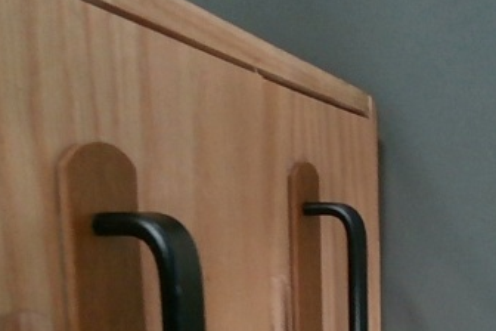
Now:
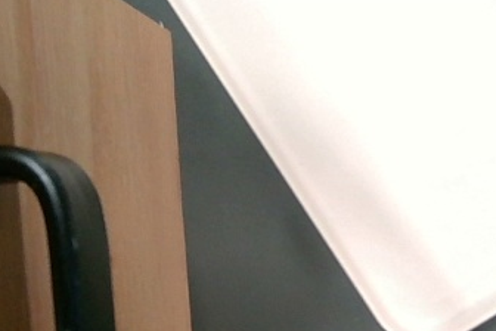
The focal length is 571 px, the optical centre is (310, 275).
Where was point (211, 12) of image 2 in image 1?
out of view
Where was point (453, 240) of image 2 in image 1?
out of view
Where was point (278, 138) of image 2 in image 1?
out of view
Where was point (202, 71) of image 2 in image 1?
out of view
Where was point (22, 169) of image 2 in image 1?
moved
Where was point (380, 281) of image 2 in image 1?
out of view
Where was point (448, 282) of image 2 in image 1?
out of view
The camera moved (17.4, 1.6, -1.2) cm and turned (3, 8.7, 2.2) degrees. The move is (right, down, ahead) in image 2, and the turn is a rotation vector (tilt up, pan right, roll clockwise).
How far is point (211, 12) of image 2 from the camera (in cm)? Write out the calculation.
Match in image 1: out of view, so can't triangulate
Estimated depth ~ 38.7 cm
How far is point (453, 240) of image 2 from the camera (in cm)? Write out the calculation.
Match in image 1: out of view, so can't triangulate
Estimated depth ~ 35.0 cm
